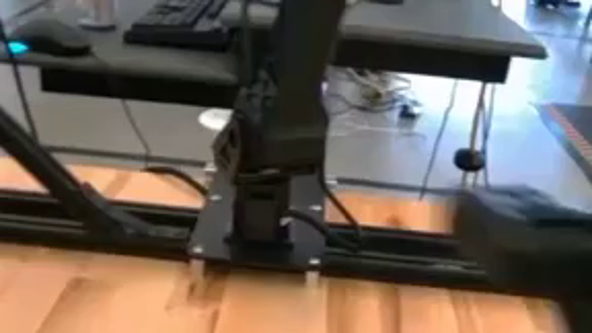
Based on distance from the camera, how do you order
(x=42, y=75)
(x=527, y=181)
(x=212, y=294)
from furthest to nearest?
1. (x=527, y=181)
2. (x=42, y=75)
3. (x=212, y=294)

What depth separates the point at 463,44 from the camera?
3.131 feet

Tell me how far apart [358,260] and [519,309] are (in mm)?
154

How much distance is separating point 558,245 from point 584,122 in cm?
388.2

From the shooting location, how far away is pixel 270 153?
22.40 inches

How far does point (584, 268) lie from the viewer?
8.72 inches

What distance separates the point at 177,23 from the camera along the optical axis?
41.34 inches

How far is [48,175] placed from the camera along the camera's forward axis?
23.48 inches

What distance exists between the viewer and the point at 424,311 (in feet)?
1.92

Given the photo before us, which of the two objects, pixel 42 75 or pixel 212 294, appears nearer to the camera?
pixel 212 294

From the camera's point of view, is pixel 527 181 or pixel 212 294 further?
pixel 527 181

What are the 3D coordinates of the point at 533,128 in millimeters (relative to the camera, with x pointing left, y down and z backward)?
(-1289, -197, -3661)

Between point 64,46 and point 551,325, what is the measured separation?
73.0 cm

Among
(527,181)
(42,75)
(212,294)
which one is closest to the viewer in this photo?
(212,294)

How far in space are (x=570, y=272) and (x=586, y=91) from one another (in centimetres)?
446.2

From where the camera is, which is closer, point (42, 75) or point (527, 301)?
point (527, 301)

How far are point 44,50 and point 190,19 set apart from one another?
0.23m

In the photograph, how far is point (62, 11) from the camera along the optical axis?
1.11 metres

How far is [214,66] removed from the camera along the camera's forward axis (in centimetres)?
98.1

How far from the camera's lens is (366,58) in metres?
0.97

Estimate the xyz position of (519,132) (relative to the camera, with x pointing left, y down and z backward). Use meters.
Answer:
(-1.182, -0.171, -3.574)

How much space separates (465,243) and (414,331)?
35.0cm

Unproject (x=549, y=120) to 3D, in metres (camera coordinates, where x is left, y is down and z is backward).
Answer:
(-1.383, -0.242, -3.678)
